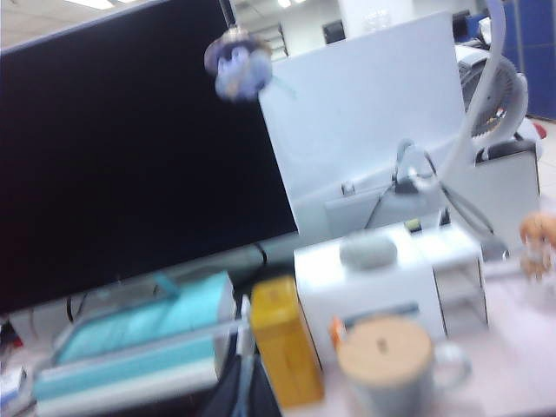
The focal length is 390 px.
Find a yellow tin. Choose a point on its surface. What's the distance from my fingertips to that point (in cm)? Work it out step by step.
Where the fingertips would meet: pixel (246, 361), depth ≈ 9.6 cm
Yellow tin: pixel (282, 352), depth ≈ 46.8 cm
Forward = object depth - fingertip depth = 46.8 - 9.6 = 37.2 cm
Right of the fingertips ≈ 0.9 cm
Down from the fingertips ≈ 13.4 cm
Straight-line distance = √(forward² + right² + down²) = √(37.2² + 0.9² + 13.4²) = 39.6 cm
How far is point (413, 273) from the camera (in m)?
0.49
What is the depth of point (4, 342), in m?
0.90
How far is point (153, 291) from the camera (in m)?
0.73
